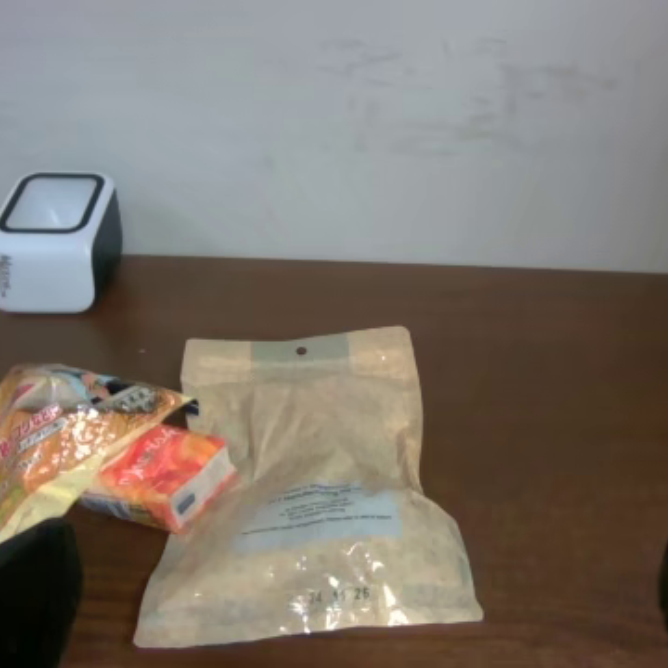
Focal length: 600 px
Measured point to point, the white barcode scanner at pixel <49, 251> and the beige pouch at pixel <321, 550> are 36.2cm apart.
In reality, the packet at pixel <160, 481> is 5.6cm wide.
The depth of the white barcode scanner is 48.5cm.
